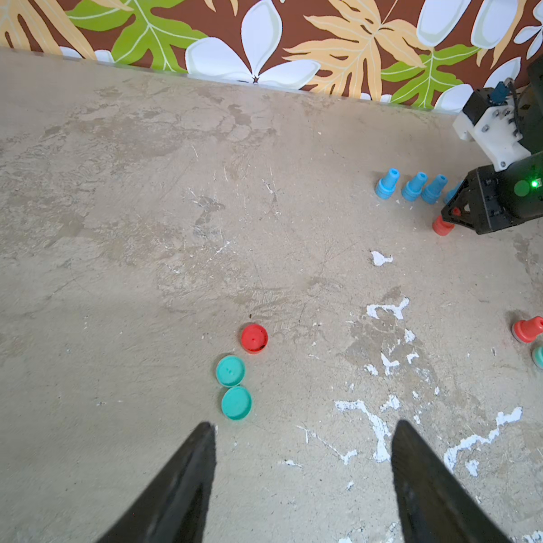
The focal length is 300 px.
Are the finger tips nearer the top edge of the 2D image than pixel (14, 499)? Yes.
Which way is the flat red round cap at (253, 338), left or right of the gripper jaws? The flat red round cap at (253, 338) lies to the gripper's left.
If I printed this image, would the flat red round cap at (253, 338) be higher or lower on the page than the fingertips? The flat red round cap at (253, 338) is higher in the image.
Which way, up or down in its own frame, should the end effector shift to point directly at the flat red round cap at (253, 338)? In the tool frame, the vertical direction toward the flat red round cap at (253, 338) is down.
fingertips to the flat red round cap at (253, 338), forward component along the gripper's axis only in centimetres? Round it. Projected onto the approach axis, the distance from the fingertips to the flat red round cap at (253, 338) comes to 18cm.
